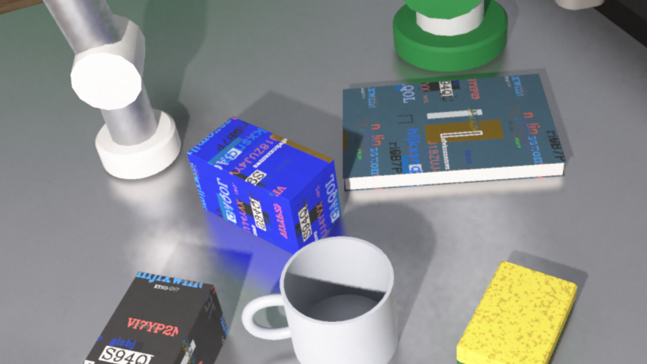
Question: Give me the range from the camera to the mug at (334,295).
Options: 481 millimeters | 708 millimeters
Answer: 708 millimeters

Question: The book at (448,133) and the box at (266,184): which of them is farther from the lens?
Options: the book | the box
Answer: the book

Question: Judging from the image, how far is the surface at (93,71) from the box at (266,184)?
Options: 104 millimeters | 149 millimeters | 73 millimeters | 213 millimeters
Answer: 213 millimeters

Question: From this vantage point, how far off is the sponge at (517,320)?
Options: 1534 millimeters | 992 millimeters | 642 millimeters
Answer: 642 millimeters

